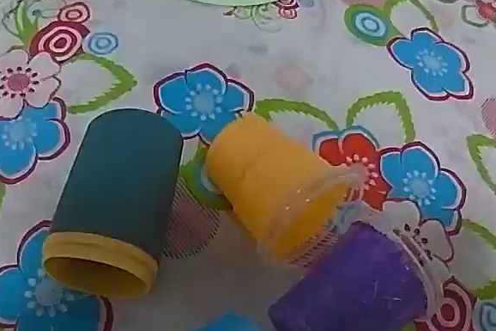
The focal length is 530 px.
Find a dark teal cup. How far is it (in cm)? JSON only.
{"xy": [116, 200], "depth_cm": 29.2}
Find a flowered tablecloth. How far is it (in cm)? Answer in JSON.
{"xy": [468, 123], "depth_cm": 39.5}
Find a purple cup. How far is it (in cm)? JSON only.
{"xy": [352, 299], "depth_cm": 26.1}
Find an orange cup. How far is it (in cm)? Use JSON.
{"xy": [275, 179], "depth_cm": 29.1}
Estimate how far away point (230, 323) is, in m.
0.27
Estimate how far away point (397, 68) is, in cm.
42.3
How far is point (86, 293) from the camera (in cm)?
32.2
